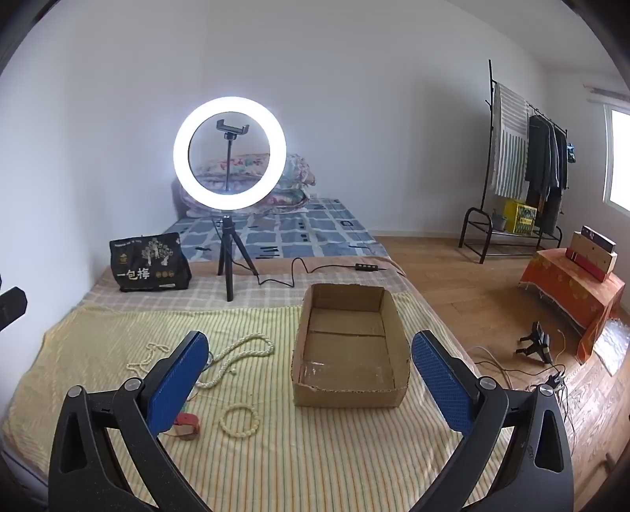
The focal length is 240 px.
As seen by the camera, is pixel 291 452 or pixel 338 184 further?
pixel 338 184

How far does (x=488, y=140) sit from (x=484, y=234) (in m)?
0.929

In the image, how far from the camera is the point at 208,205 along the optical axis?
520 millimetres

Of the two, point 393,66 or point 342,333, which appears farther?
point 393,66

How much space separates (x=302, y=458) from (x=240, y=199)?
508mm

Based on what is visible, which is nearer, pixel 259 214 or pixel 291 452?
pixel 291 452

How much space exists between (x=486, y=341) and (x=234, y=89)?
7.023 feet

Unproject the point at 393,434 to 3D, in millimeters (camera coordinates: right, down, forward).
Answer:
(117, 243, 262)

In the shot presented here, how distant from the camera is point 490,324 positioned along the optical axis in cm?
92.0

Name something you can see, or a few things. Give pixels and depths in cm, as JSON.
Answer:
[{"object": "red watch", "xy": [184, 423], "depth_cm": 22.7}, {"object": "cardboard box", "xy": [349, 378], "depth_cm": 35.8}]

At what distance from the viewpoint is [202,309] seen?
20.24 inches

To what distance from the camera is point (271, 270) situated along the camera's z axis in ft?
2.287

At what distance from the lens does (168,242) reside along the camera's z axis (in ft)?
1.807

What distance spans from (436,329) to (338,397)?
0.295 meters

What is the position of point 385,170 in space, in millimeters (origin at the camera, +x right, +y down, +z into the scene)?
(582, -708, 1724)

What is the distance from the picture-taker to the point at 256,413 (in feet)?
0.974

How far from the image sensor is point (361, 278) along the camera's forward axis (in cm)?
66.6

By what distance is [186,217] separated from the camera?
1.264 m
